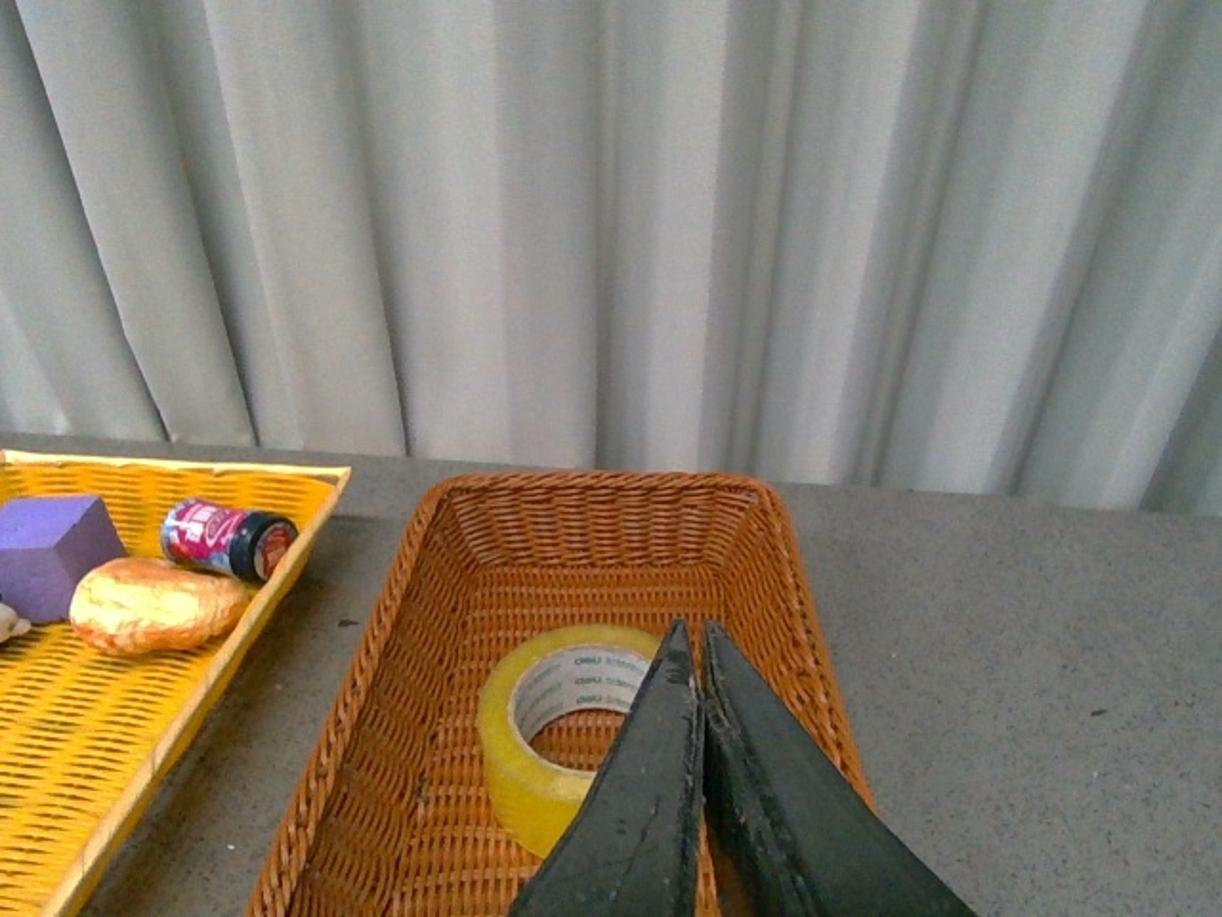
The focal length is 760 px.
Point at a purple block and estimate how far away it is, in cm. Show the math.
Pixel: (52, 535)
Edge pixels: (63, 497), (63, 619)
Apparent size = 619 − 497 = 122 px
Real size ≈ 8.1 cm
Distance from the camera = focal length × real size / apparent size = 760 × 8.1 / 122 = 50.5 cm
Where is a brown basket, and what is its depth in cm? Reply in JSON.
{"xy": [506, 558], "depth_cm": 53.9}
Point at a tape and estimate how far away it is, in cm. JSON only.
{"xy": [587, 667], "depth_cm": 40.5}
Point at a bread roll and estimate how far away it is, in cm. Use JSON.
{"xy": [138, 606], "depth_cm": 43.7}
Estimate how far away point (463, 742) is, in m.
0.408
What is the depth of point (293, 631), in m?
0.497
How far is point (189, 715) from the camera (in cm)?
36.4
